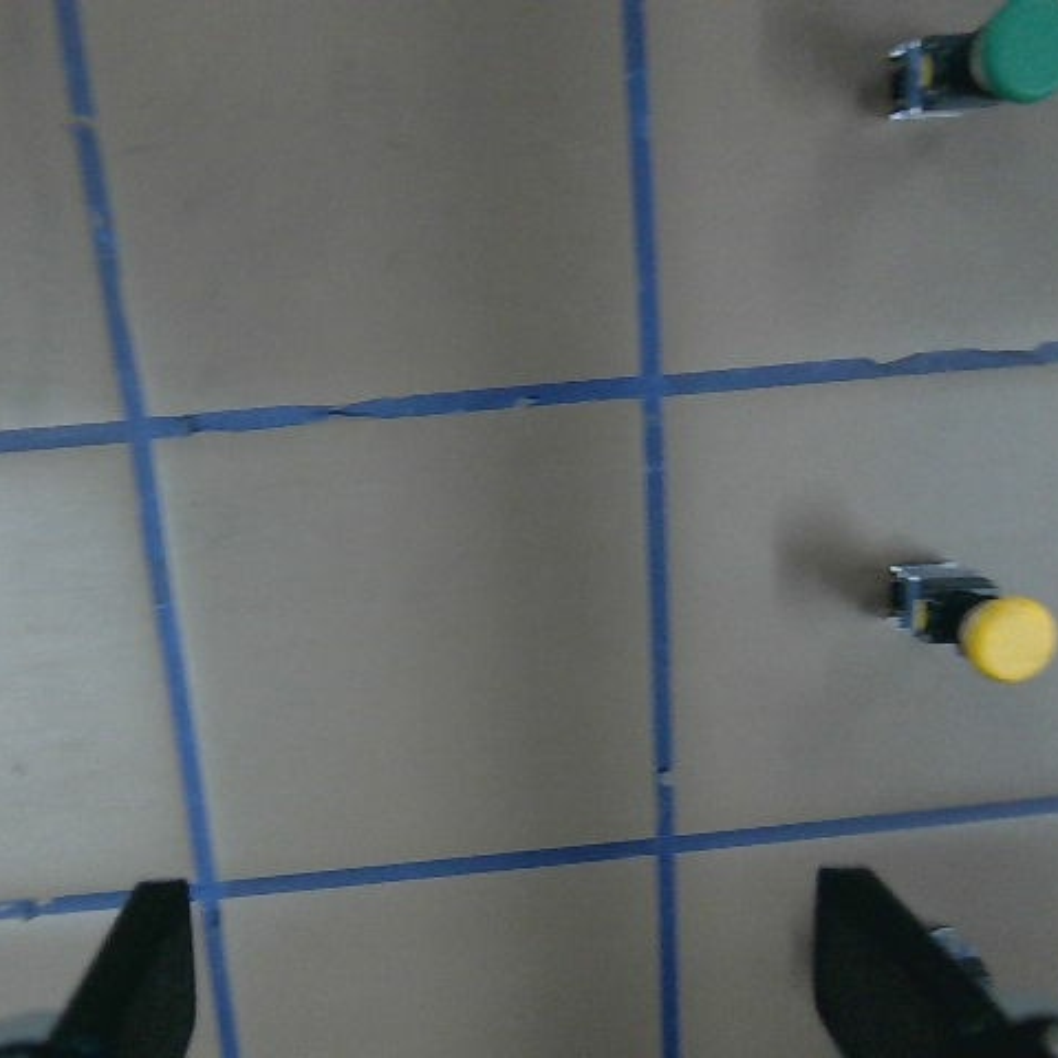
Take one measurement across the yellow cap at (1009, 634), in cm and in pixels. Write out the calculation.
Real span ≈ 3.8 cm
Opposite edges: (1009, 598), (1009, 682)
Span in the image = 682 − 598 = 84 px
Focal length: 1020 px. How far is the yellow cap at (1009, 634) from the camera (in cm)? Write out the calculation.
Depth = focal length × real span ÷ span in the image = 1020 × 3.8 ÷ 84 = 46.1 cm
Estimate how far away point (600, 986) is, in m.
0.553
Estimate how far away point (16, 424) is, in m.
0.464
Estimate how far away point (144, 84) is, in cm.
43.3
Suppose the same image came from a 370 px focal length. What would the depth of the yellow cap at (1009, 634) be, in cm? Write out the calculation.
Depth = focal length × real span ÷ span in the image = 370 × 3.8 ÷ 84 = 16.7 cm
